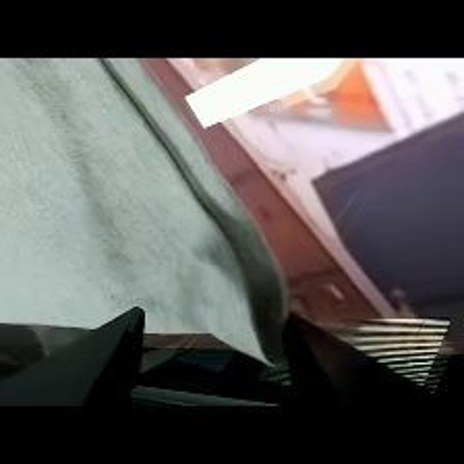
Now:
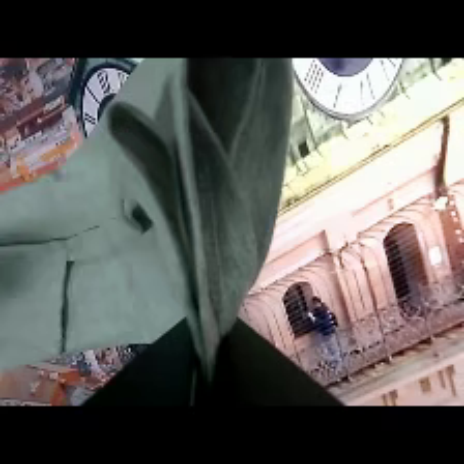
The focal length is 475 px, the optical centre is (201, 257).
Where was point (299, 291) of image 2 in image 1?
out of view
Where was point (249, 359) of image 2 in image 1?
on the gripper
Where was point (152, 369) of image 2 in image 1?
on the gripper
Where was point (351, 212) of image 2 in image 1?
out of view
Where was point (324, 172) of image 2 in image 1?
out of view
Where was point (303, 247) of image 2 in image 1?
out of view
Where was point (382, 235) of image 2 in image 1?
out of view
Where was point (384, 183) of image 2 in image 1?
out of view
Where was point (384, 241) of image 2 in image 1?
out of view
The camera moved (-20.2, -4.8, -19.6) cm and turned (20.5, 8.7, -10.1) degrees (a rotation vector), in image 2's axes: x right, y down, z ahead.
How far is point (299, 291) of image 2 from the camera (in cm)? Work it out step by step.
Match in image 1: out of view, so can't triangulate
Depth by eye: about 38.7 cm
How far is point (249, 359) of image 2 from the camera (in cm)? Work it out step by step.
Match in image 1: it moves with the camera, so can't triangulate
Depth by eye: about 12.2 cm
